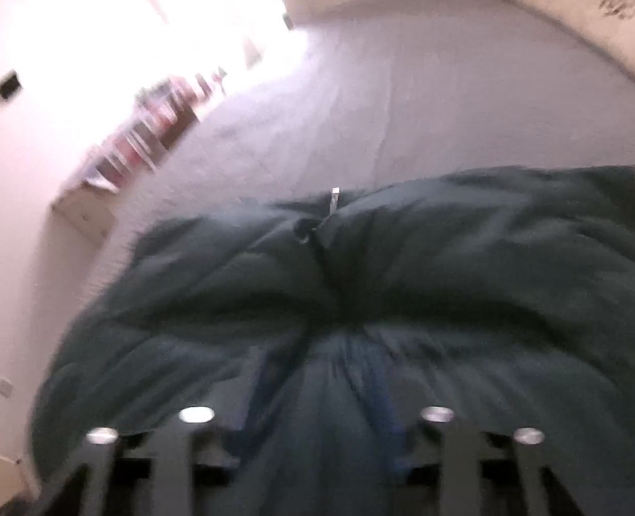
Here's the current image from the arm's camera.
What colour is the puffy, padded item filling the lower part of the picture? It is a dark grey-green.
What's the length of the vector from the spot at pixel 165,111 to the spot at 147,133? 17.4 cm
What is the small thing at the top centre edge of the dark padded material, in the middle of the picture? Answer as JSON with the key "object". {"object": "a small metallic zipper pull"}
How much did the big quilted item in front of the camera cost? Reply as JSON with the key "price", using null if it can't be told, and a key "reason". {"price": null, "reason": "The photo shows no price, so the cost can't be told."}
